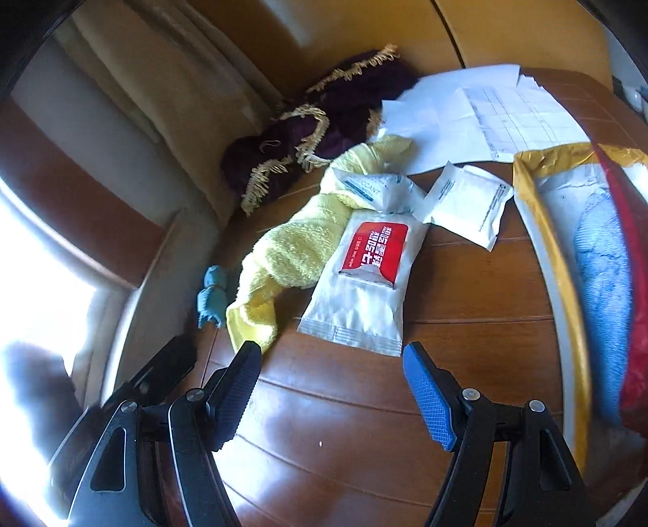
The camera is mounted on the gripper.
Does the smaller white sachet @ column 470, row 203 lie farther from the camera than point column 223, row 433? Write 1 for yes and 0 for no. 1
Measure how far the smaller white sachet @ column 470, row 203 and the wet-wipe pack @ column 365, row 280 are from each other. Roughly 10.4cm
What is the depth value of point column 279, row 446? Roughly 16.9cm
Guess how far the wet-wipe pack @ column 365, row 280 is from the lens. Roughly 16.7cm
What's the depth to point column 274, row 467? Roughly 16.0cm
How far back from the lens is point column 344, row 248? Roughly 18.4cm
Using depth, how far is the yellow towel @ column 292, row 247 from point column 377, row 247? Roughly 6.5cm
How far would I have to move to get from point column 431, row 234 to point column 390, row 110 in a straight line? Roughly 27.1cm
